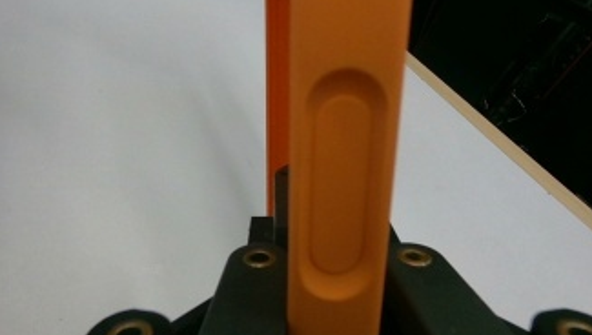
The 3D distance between the spot at pixel (498, 55) and the spot at pixel (130, 155) comes to 1563 millimetres.
Seen from the camera, the spot at pixel (438, 175) lies at a depth of 344 millimetres.
The z-distance from the camera to the spot at pixel (193, 141) is 263 millimetres.
